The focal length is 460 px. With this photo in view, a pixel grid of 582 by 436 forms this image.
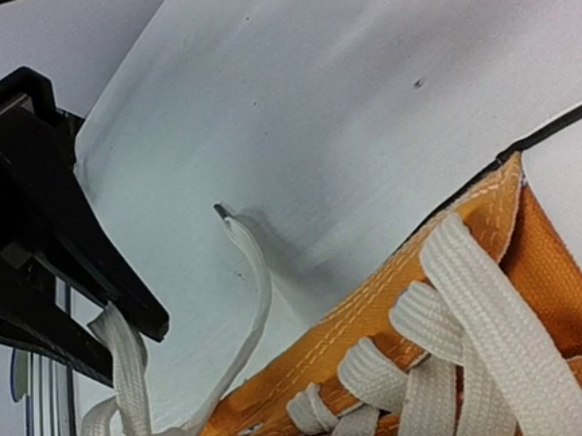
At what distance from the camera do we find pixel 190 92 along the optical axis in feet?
1.041

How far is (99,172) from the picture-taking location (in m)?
0.417

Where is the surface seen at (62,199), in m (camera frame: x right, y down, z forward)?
(-0.069, -0.006, 0.128)

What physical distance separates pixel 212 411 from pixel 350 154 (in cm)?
11.4

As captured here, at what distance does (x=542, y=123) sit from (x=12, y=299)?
16.7 centimetres

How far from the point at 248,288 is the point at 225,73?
0.492 ft

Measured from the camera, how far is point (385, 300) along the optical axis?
0.359 feet

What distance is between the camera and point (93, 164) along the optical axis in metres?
0.439

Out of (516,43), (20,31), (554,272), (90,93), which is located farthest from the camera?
(90,93)

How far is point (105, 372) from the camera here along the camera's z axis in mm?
117

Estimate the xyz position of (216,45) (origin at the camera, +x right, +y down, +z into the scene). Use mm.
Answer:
(-51, -123, 312)

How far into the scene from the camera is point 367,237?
0.562 feet

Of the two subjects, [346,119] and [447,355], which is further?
[346,119]

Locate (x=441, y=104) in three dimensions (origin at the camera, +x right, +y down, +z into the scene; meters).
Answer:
(0.056, -0.042, 0.163)

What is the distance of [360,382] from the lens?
93mm

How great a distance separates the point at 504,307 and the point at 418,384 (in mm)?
25

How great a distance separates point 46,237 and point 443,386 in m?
0.133

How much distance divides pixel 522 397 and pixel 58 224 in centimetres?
12.5

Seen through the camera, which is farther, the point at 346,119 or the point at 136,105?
the point at 136,105

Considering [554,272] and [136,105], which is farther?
[136,105]

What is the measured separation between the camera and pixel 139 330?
134 mm

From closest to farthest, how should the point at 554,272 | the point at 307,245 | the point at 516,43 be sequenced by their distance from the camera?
the point at 554,272 → the point at 516,43 → the point at 307,245

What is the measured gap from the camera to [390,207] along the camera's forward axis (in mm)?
168
